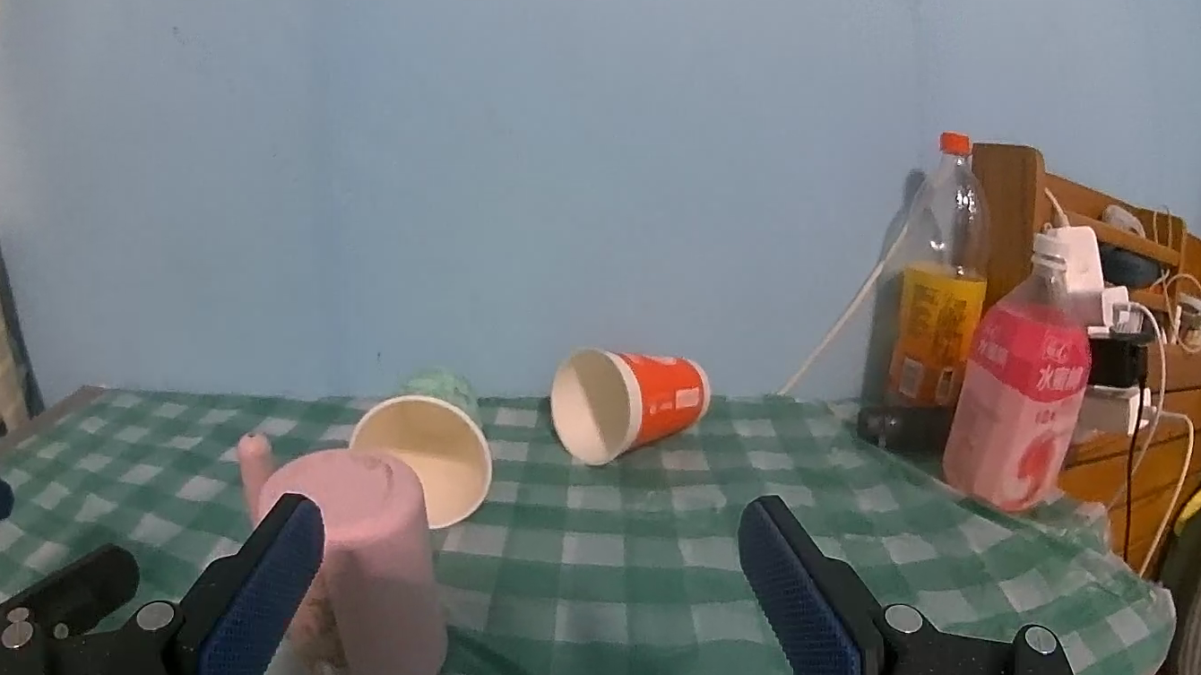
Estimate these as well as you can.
### Would the orange drink bottle at x=937, y=301 get closer to the centre if the camera's view shifted left?
no

### With zero at the image's left edge, would a horizontal ruler reading at the orange paper cup exceed one at the orange drink bottle at x=937, y=301?
no

